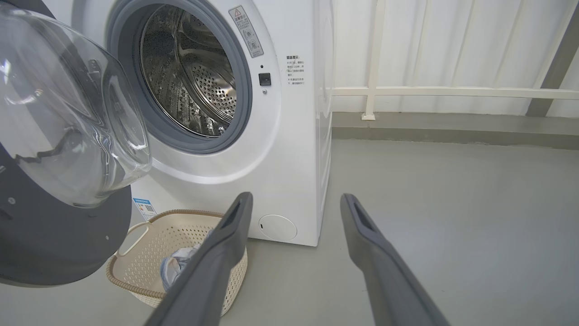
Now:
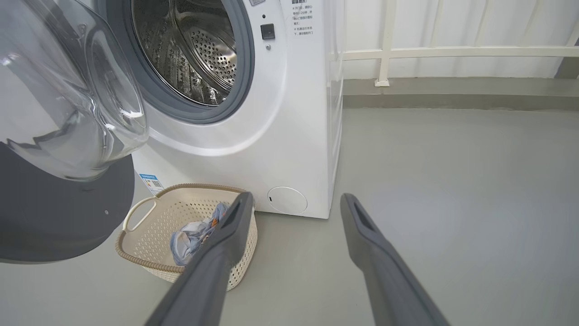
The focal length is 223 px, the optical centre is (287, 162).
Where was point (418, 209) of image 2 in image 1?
[401, 239]
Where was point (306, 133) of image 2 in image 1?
[296, 166]
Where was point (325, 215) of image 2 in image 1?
[314, 243]
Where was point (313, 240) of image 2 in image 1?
[301, 268]
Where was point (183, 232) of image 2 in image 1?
[174, 258]
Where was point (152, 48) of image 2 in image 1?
[155, 81]
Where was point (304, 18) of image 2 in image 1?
[296, 71]
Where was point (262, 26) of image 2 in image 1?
[260, 74]
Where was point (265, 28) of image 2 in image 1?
[262, 76]
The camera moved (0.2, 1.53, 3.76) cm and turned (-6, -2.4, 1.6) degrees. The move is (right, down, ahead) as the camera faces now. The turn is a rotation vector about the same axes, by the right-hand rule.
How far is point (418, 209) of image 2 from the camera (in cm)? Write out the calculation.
Same point in image 1: (401, 239)
Lens distortion: small
With the camera's turn undone = (401, 239) rotated by (6, 2.4, -1.6) degrees = (411, 212)
Parallax in x = 411 − 418 = -7 px, too small to triangulate
Depth ≈ 56.9 cm
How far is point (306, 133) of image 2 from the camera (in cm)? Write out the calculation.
Same point in image 1: (296, 166)
Lens distortion: small
With the camera's turn undone = (296, 166) rotated by (6, 2.4, -1.6) degrees = (305, 142)
Parallax in y = 142 − 133 = 9 px, too small to triangulate
Depth ≈ 42.6 cm
